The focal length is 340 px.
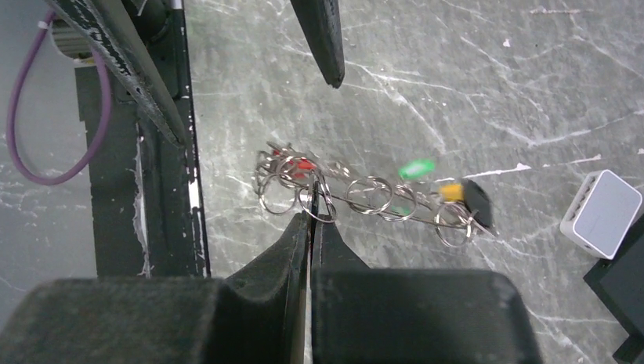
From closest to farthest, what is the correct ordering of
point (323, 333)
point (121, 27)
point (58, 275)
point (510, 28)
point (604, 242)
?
point (323, 333), point (121, 27), point (58, 275), point (604, 242), point (510, 28)

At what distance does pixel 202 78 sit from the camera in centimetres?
42.2

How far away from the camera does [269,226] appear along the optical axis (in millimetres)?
411

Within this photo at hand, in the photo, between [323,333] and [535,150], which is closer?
[323,333]

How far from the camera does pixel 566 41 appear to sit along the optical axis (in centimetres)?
48.4

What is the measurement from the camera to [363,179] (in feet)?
1.406

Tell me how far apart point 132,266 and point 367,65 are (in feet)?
1.233

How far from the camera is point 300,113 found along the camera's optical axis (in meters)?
0.430

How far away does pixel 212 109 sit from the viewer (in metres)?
0.419

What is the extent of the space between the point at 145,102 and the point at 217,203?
0.309m

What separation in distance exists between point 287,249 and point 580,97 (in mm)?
553

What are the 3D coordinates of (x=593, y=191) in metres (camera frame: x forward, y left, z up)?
(0.439, -0.360, -0.012)

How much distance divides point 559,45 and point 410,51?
0.229 m

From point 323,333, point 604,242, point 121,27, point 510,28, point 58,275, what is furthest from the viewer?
point 510,28

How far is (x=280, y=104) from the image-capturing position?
16.85 inches

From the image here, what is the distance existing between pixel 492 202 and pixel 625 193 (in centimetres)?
18.2

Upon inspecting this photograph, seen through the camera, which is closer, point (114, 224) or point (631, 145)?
point (114, 224)

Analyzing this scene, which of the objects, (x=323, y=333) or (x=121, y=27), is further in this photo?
(x=121, y=27)

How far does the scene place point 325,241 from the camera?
108mm

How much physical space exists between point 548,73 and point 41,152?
0.660 meters

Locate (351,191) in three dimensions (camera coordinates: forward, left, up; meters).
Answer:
(0.425, -0.037, -0.012)

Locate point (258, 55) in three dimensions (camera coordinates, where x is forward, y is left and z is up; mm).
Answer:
(432, 80, 160)

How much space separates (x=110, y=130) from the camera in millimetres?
398
